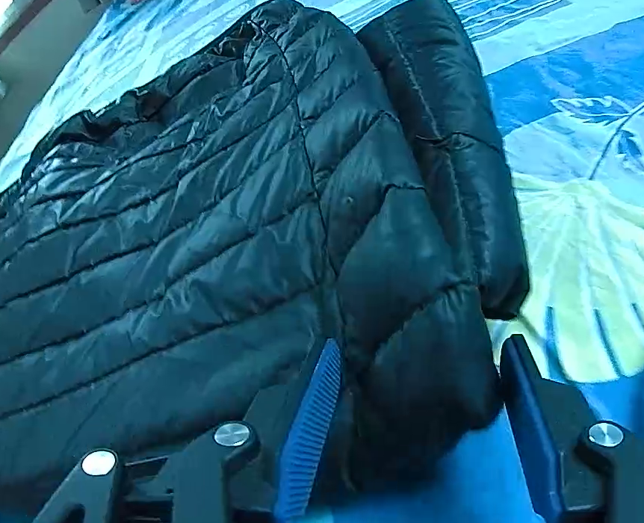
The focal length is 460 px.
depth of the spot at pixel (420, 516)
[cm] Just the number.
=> 12.5
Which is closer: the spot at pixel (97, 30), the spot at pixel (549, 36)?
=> spot at pixel (549, 36)
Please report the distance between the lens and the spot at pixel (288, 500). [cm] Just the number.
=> 7.1
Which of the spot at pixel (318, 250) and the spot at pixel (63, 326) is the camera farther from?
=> spot at pixel (63, 326)
